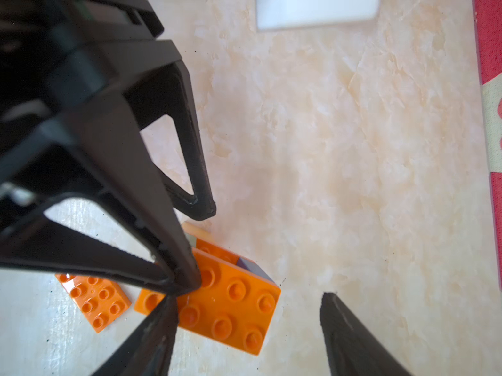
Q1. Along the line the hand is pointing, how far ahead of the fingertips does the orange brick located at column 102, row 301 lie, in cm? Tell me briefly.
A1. 6.9cm from the fingertips.

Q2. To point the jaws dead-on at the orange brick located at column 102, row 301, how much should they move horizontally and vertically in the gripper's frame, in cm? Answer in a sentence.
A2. It's 13.6cm to the left and 9.1cm down in the gripper's frame.

